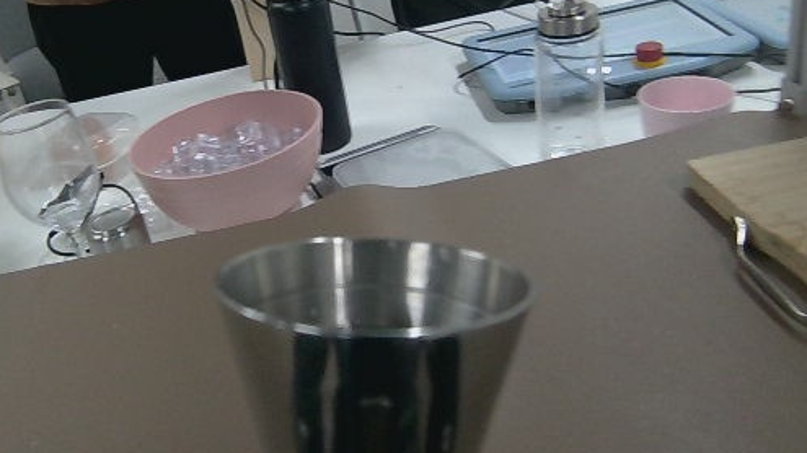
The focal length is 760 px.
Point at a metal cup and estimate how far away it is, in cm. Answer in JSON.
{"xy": [372, 343], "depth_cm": 12.8}
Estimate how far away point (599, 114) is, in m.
0.697
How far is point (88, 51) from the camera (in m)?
1.537
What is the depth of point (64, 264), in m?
0.567
